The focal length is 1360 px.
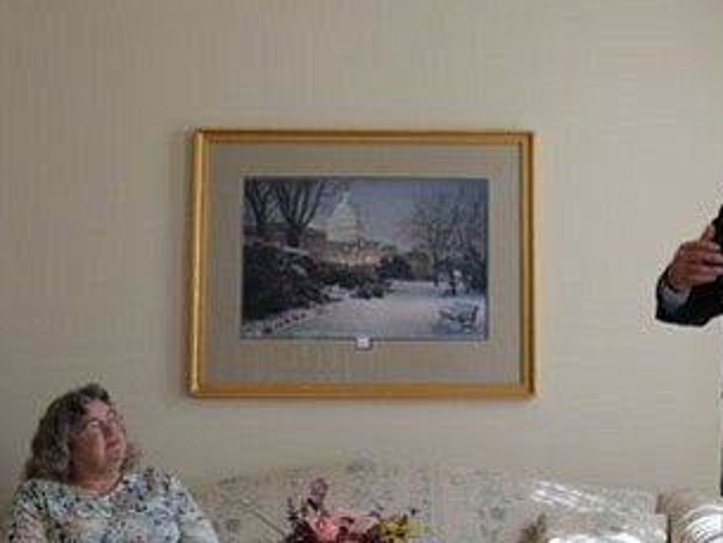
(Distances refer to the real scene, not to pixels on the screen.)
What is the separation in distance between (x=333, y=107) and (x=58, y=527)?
187 cm

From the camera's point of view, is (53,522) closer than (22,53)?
Yes

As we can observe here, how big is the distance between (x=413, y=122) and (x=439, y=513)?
4.43 ft

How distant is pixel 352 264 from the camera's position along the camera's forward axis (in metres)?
4.61

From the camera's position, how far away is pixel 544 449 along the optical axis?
4543 mm

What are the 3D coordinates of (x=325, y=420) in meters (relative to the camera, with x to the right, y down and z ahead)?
(-0.12, 0.50, 4.59)

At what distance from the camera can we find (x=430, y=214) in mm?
4612

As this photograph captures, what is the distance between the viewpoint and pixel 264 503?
4.31m

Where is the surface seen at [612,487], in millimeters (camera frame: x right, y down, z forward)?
(840, 722, 4493)

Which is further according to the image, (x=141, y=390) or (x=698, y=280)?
(x=141, y=390)

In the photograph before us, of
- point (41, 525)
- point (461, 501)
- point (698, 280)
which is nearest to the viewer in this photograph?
point (698, 280)

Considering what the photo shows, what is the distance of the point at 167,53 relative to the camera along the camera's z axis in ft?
15.7

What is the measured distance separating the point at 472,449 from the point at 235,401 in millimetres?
816

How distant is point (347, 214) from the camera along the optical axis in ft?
15.2

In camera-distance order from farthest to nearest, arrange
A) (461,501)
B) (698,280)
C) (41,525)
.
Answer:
(461,501), (41,525), (698,280)

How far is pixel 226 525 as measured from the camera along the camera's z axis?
425cm

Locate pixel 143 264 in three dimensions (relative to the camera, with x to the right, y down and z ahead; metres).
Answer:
(-0.74, -0.02, 4.68)

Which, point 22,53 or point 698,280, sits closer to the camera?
point 698,280

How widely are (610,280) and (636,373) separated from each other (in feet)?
1.07

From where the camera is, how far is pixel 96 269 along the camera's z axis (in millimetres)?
4694

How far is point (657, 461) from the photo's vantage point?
14.9ft

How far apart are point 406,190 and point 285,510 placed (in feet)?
3.79

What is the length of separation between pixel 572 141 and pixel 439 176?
483 mm
